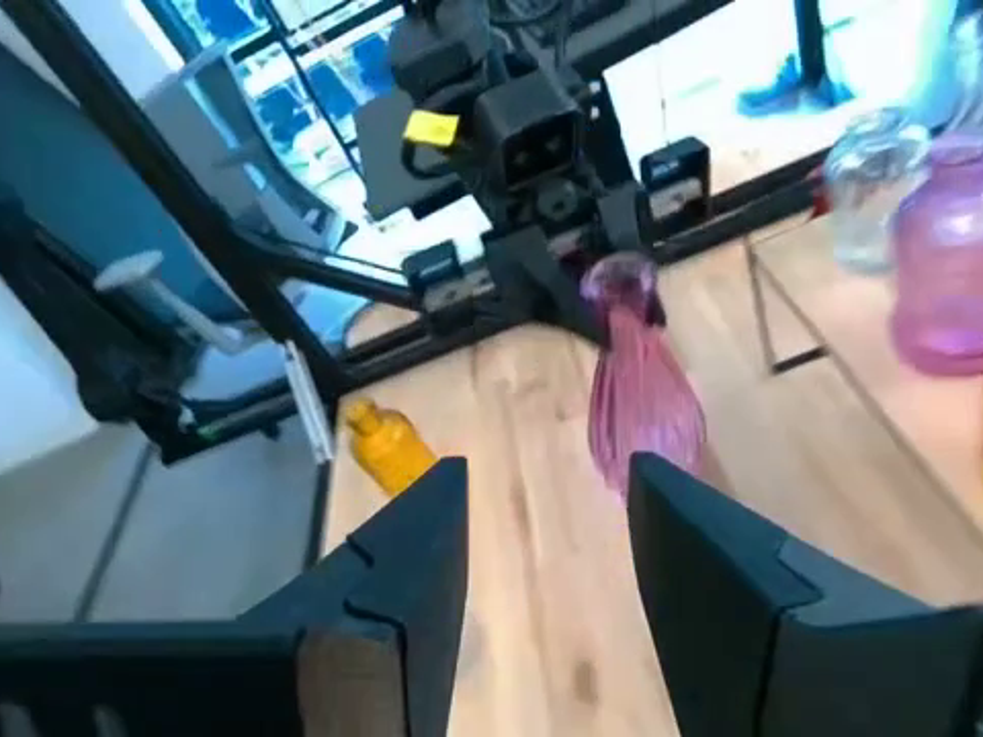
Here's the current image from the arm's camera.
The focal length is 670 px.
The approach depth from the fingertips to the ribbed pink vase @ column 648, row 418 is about 224 millimetres.
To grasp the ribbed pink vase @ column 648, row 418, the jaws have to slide right.
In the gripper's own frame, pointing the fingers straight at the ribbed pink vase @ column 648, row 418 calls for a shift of 74 millimetres to the right and 92 millimetres down.
